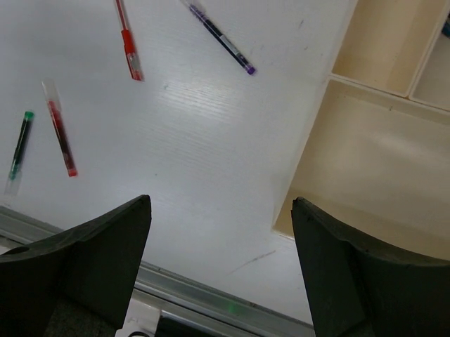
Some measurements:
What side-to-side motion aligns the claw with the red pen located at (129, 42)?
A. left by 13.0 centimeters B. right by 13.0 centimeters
A
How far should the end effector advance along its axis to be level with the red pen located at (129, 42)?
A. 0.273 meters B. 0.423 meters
A
